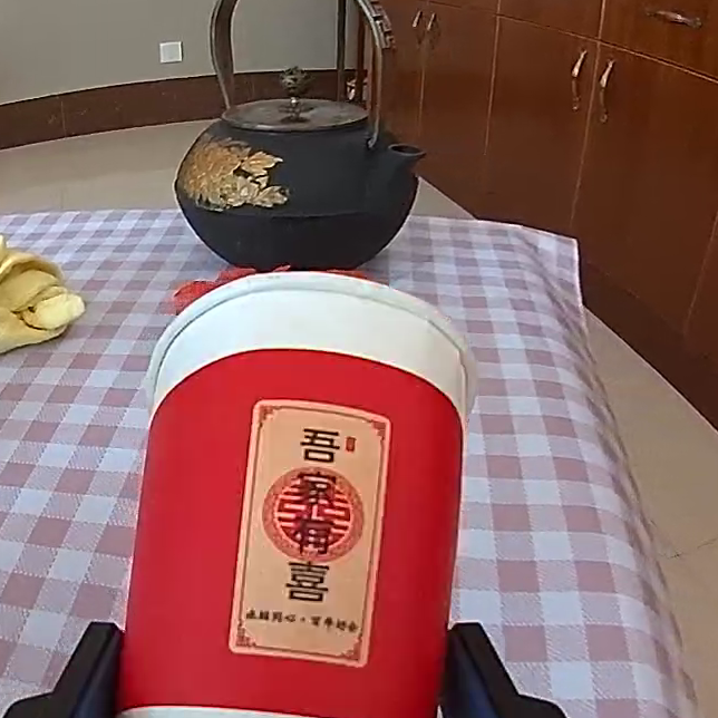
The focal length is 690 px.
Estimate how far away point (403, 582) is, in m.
0.10
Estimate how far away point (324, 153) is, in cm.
34.2
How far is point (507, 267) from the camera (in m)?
0.41
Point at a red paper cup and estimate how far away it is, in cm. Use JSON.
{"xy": [288, 599], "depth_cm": 9.2}
